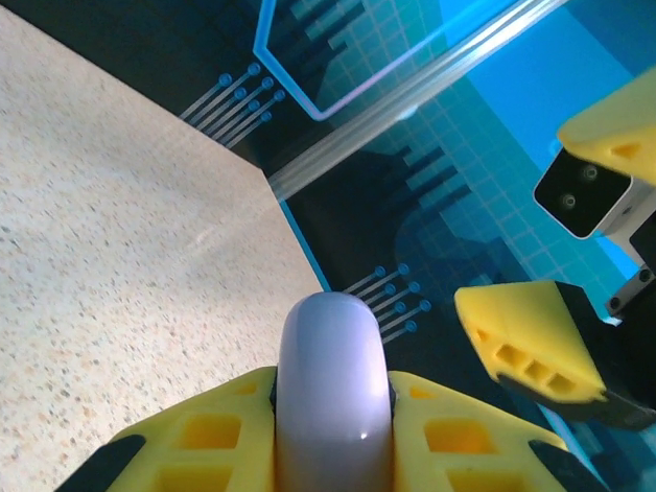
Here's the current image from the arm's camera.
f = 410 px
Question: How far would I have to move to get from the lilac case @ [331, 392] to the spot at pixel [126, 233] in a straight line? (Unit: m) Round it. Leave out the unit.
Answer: 0.32

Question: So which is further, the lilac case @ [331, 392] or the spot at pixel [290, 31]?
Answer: spot at pixel [290, 31]

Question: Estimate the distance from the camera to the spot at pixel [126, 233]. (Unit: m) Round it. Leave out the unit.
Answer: 0.34

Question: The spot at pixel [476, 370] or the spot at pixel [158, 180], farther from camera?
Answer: spot at pixel [476, 370]

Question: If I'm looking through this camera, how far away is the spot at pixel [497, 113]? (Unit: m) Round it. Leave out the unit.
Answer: 0.70

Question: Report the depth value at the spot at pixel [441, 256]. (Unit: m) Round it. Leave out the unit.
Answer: 0.70

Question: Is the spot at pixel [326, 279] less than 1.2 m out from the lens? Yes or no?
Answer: Yes.

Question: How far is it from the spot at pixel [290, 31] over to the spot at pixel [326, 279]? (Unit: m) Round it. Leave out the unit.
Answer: 0.42

